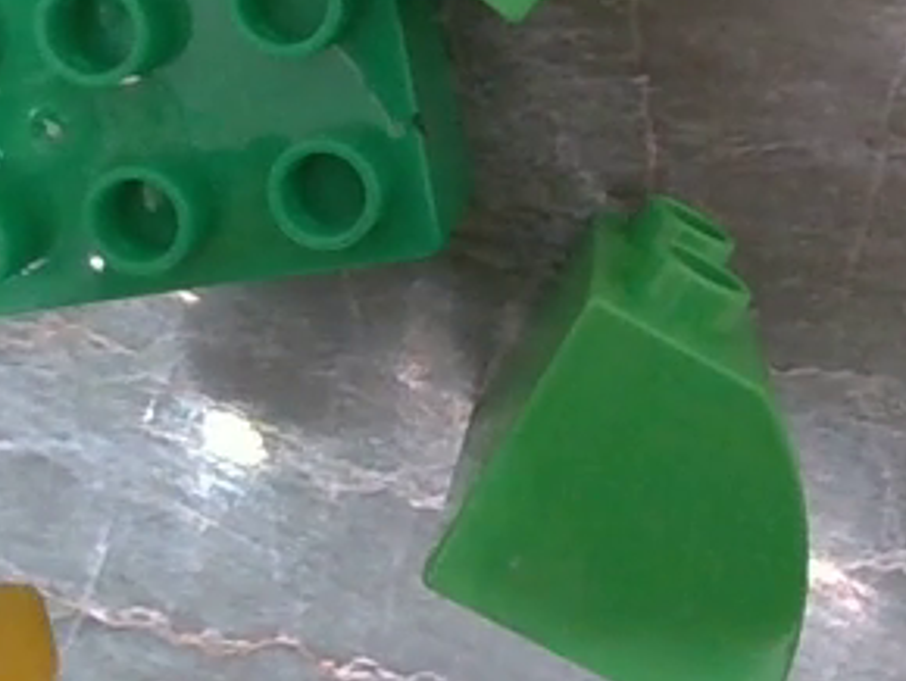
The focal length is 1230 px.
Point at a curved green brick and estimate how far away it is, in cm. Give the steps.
Location: (638, 485)
Edges: (573, 660), (752, 309)
Size in the image = √((752 - 573)² + (660 - 309)²) = 394 px
Real size ≈ 3.2 cm
Distance from the camera = focal length · real size / size in the image = 1230 · 3.2 / 394 = 10.0 cm
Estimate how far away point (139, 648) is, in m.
0.137
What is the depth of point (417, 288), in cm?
12.7
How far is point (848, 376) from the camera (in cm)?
12.8
